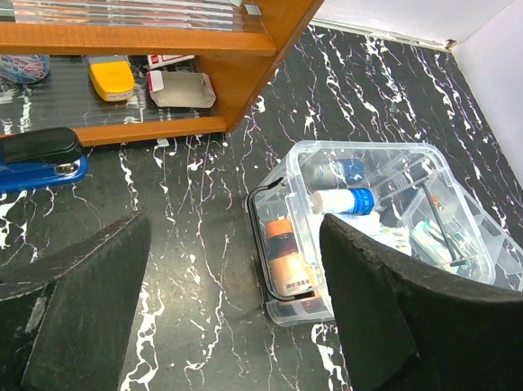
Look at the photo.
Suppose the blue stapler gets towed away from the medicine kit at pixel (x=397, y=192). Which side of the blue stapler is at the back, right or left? right
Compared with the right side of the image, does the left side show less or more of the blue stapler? more
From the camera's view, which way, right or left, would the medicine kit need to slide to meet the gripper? left
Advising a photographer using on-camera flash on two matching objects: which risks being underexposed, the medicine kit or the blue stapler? the medicine kit
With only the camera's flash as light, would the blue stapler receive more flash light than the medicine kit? yes
